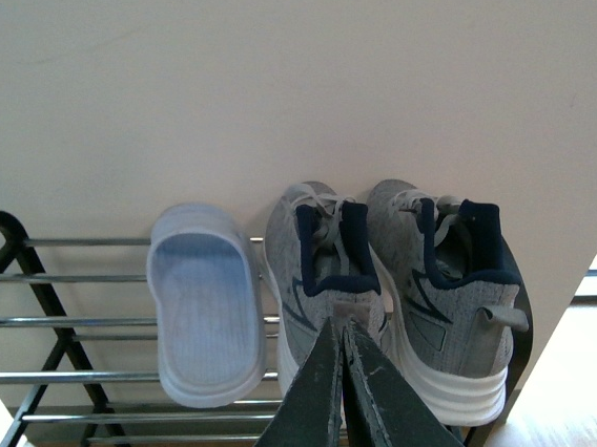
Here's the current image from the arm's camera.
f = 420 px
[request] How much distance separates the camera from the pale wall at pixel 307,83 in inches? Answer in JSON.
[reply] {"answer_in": 15.6}
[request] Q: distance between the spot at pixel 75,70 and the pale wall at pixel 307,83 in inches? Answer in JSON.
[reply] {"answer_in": 8.3}
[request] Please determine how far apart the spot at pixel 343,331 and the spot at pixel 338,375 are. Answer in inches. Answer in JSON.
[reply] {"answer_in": 0.6}
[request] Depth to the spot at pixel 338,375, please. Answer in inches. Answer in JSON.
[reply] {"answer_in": 3.0}
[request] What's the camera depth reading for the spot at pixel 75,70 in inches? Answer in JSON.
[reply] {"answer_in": 15.1}
